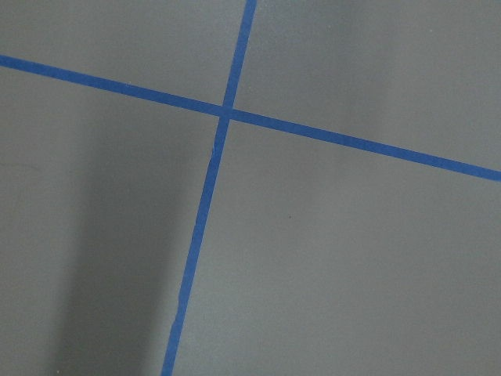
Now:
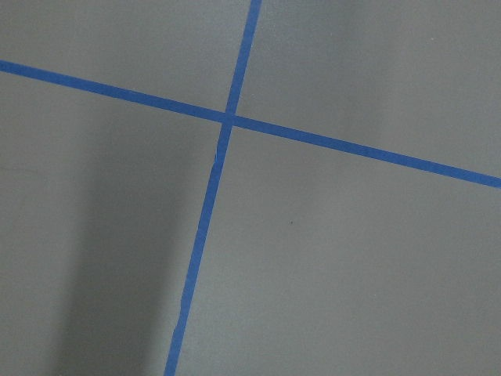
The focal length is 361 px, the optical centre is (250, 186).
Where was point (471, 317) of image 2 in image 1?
[471, 311]
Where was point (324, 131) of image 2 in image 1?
[322, 124]
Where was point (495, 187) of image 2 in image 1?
[495, 181]
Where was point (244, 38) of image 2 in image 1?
[241, 31]
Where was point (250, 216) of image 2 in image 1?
[248, 210]
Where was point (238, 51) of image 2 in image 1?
[235, 44]
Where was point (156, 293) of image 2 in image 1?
[154, 288]
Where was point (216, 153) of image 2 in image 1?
[213, 147]
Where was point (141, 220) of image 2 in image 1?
[138, 215]
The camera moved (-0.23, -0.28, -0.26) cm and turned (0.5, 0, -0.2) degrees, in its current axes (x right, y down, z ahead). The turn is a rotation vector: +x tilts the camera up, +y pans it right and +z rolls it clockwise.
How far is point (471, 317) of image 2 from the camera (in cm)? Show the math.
Same point in image 1: (471, 311)
Lens distortion: small
With the camera's turn undone = (471, 311) rotated by (-0.5, 0, 0.2) degrees = (471, 315)
Disparity in y = 315 − 317 = -2 px, too small to triangulate
Estimated depth ≈ 37.3 cm
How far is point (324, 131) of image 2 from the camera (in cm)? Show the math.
Same point in image 1: (322, 124)
Lens distortion: small
With the camera's turn undone = (322, 124) rotated by (-0.5, 0, 0.2) degrees = (322, 127)
Disparity in y = 127 − 131 = -4 px, too small to triangulate
Estimated depth ≈ 35.9 cm
